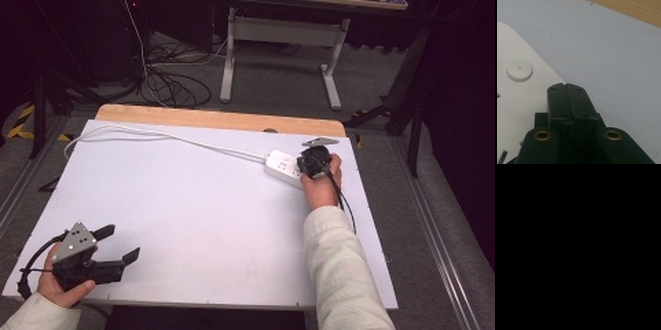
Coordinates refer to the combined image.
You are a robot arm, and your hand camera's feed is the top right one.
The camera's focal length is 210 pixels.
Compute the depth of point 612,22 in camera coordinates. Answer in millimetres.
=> Around 210 millimetres.
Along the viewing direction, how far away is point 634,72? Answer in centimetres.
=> The depth is 18.4 centimetres.
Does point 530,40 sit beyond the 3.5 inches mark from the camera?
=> yes
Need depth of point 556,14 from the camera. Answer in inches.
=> Approximately 7.7 inches.
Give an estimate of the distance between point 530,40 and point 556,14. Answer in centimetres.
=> The distance is about 4.2 centimetres.
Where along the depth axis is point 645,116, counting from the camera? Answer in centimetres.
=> I'd estimate 16.4 centimetres.
